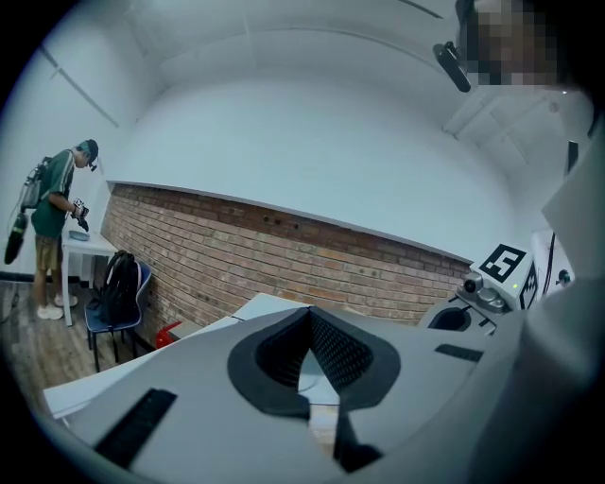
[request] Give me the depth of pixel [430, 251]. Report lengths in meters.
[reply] 0.864
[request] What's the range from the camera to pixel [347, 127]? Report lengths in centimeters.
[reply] 83.1
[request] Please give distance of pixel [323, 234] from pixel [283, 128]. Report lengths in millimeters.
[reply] 774
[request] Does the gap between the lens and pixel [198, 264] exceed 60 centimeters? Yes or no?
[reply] yes
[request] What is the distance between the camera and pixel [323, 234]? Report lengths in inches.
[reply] 33.9
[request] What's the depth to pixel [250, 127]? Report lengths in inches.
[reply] 32.0
